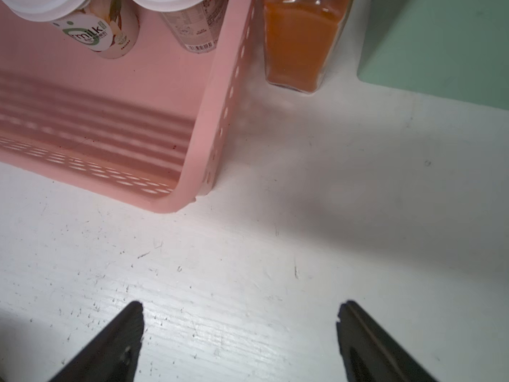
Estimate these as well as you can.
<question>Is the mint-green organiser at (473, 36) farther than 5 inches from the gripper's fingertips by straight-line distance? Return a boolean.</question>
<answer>True</answer>
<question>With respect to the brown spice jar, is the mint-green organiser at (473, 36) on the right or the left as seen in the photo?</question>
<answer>right</answer>
